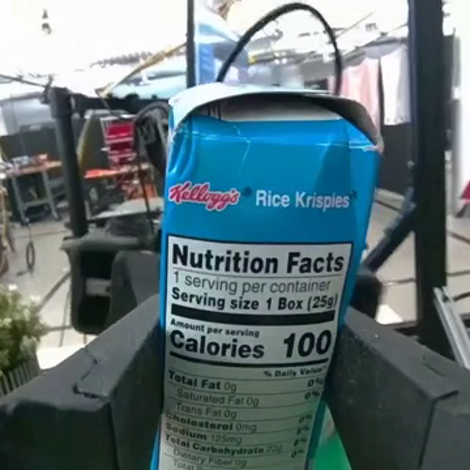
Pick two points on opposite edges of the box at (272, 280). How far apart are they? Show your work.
Physical size: about 3.9 cm
Opposite edges: (159, 274), (353, 286)
Size in the image = sqrt((353 - 159)^2 + (286 - 274)^2) = 194 px
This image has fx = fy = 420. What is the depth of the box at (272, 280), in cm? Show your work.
Distance from the camera = focal length * physical size / size in the image = 420 * 3.9 / 194 = 8.4 cm
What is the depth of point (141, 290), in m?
0.236
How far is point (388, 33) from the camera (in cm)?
457.5
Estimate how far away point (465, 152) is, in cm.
392.1
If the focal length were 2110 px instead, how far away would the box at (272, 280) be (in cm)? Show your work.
Distance from the camera = focal length * physical size / size in the image = 2110 * 3.9 / 194 = 42.4 cm
